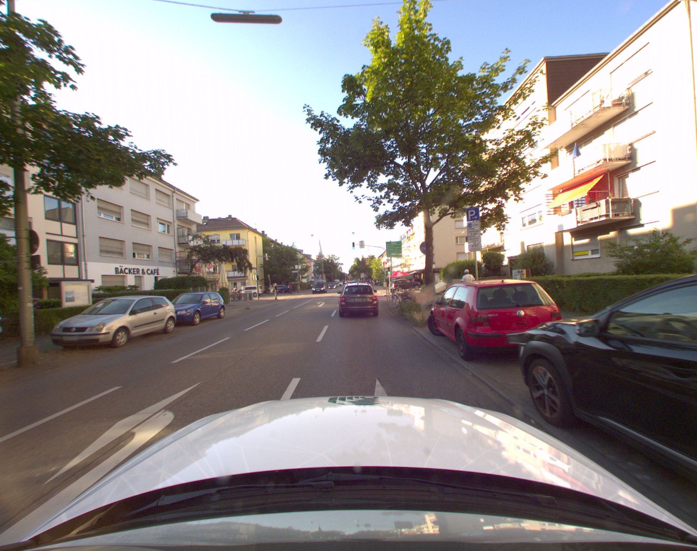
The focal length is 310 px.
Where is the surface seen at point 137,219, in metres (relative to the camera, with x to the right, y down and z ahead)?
(-18.72, -4.94, 27.38)

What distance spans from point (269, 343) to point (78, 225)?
71.3ft

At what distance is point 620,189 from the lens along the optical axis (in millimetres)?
16445

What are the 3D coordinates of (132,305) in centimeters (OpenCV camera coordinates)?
(-691, 96, 983)

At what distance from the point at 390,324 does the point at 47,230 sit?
22.3 m

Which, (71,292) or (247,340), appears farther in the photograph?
(71,292)

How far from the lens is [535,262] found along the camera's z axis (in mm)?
21325

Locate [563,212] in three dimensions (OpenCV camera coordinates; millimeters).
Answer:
(12709, -3663, 18138)

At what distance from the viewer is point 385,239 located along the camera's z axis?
63.7ft

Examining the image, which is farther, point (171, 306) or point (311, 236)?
point (311, 236)

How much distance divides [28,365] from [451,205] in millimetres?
12904

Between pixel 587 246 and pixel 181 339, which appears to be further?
pixel 587 246

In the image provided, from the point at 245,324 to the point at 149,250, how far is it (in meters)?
22.0

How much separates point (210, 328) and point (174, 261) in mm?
23929

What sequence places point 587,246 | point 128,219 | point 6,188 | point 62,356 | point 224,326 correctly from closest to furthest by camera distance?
point 6,188
point 62,356
point 224,326
point 587,246
point 128,219

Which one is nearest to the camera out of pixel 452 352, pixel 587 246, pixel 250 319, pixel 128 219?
pixel 452 352

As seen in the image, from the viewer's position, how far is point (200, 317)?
553 inches

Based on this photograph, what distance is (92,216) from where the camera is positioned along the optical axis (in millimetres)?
22340

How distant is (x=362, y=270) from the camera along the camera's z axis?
68028mm

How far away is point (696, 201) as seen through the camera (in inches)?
497

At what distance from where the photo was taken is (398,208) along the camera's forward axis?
1250 centimetres

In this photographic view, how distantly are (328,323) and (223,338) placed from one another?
381cm

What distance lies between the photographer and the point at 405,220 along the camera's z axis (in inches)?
466
